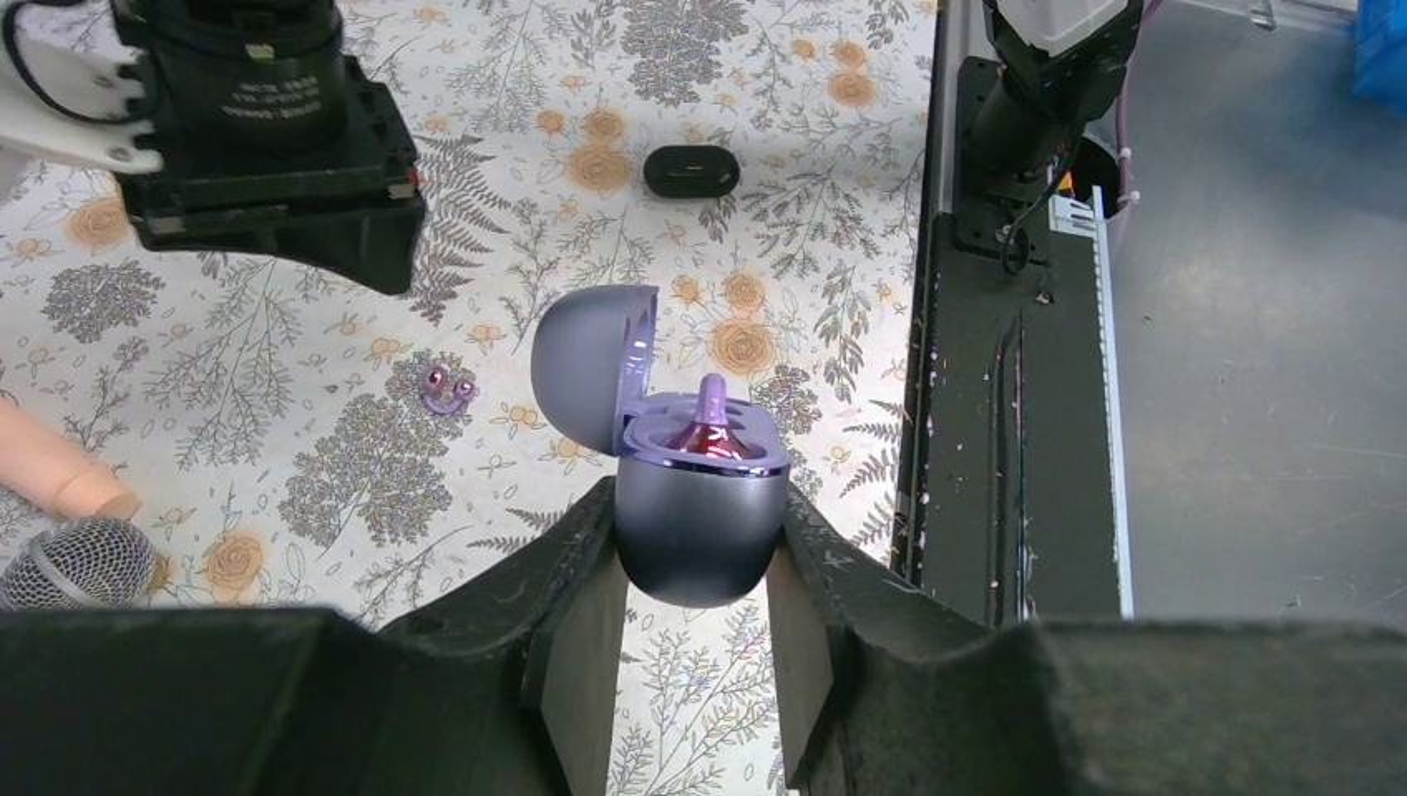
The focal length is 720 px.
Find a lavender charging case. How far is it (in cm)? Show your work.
Location: (701, 504)
Edge pixels: (591, 289), (749, 592)
Apparent span = sqrt((749 - 591)**2 + (592 - 289)**2) = 342 px
True span ~ 5.3 cm
Distance = focal length * true span / apparent span = 720 * 5.3 / 342 = 11.2 cm
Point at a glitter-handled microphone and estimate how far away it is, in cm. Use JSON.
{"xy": [80, 567], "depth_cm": 32.0}
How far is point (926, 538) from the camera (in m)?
0.418
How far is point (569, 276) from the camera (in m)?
0.468
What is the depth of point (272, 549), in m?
0.376
